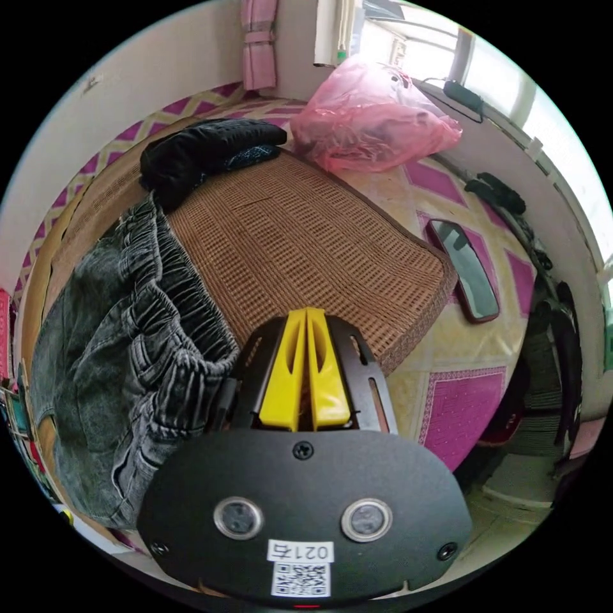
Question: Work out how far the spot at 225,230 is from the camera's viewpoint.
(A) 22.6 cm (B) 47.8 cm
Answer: (A)

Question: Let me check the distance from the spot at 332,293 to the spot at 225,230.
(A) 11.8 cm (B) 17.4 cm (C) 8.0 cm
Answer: (B)

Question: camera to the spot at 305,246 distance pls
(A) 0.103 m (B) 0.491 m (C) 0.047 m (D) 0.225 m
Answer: (D)

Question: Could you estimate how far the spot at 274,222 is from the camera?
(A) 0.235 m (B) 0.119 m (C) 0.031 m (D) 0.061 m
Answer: (A)

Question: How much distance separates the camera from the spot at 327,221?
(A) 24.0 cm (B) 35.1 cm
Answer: (A)

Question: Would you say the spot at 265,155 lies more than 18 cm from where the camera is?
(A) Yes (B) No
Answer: (A)

